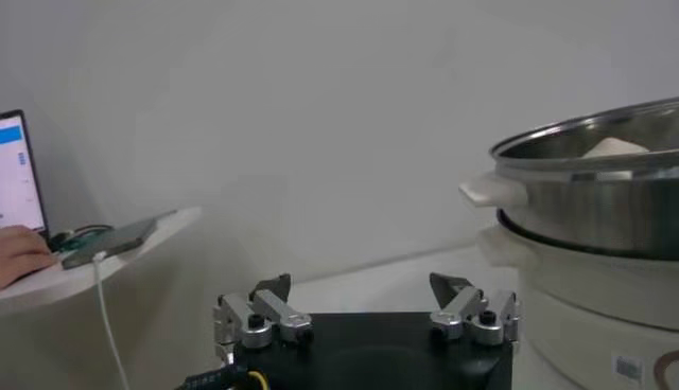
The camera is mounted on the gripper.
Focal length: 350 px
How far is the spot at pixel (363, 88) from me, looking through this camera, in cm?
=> 65.0 centimeters
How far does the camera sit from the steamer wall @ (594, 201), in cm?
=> 24.3 centimeters
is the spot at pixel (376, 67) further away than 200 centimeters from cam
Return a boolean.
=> False
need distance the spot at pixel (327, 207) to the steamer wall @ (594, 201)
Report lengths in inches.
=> 19.8 inches
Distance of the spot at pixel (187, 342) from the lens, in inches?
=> 31.0 inches
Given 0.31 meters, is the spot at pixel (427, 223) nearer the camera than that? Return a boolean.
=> False
